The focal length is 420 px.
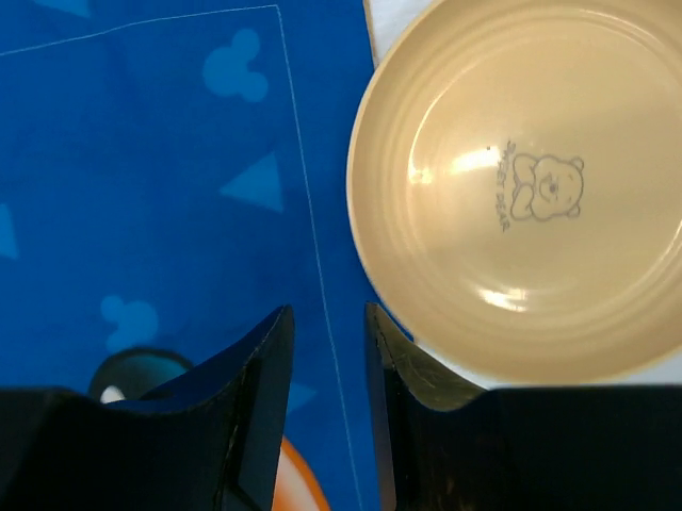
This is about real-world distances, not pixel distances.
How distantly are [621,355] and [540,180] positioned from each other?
0.107 m

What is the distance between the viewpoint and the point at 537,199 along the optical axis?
0.220 m

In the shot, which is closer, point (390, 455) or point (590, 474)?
point (590, 474)

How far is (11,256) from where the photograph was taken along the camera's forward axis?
23.4cm

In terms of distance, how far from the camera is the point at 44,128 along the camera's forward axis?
8.80 inches

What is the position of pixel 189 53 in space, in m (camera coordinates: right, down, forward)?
(-0.079, -0.106, 0.215)

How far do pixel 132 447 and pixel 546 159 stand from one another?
0.744 feet

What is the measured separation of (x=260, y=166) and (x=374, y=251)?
75 mm

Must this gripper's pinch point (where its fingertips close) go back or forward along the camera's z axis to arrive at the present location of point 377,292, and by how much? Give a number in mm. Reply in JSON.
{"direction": "forward", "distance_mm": 65}

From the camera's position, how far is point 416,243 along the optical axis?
225 mm

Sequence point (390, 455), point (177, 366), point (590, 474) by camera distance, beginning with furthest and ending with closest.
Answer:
point (177, 366)
point (390, 455)
point (590, 474)

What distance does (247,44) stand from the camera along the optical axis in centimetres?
21.3

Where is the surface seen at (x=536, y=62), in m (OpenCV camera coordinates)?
(0.098, -0.099, 0.211)

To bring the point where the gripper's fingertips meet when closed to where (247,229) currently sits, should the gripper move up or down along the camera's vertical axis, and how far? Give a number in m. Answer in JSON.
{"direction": "up", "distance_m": 0.035}

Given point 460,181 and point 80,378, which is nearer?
point 460,181

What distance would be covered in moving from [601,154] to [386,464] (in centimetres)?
20.8

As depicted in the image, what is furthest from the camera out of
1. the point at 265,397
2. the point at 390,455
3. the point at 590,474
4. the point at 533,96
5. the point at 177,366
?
the point at 177,366

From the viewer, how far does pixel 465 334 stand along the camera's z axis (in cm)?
22.9

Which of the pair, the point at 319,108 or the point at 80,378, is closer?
the point at 319,108

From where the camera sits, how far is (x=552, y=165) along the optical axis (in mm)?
217

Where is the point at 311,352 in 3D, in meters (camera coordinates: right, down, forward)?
(-0.018, 0.053, 0.235)

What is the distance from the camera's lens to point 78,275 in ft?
0.768

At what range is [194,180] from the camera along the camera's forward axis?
0.736 ft

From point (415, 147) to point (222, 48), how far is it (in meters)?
0.111

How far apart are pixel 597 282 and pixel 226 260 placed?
201 mm

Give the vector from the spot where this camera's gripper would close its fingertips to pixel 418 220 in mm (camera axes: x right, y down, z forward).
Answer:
(45, -39, 75)

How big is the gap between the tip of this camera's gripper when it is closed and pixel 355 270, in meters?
0.080
